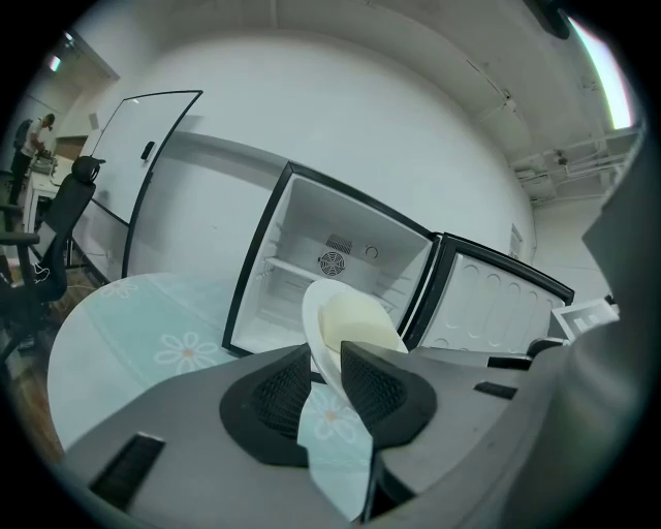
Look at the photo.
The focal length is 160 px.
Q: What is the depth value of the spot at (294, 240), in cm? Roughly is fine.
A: about 50cm
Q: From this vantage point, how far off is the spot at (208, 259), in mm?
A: about 820mm
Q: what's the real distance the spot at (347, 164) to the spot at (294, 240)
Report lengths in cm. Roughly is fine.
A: about 58cm
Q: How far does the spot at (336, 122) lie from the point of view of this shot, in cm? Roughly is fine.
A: about 73cm
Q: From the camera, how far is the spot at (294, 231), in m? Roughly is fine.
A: about 0.50m
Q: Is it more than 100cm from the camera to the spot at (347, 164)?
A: no
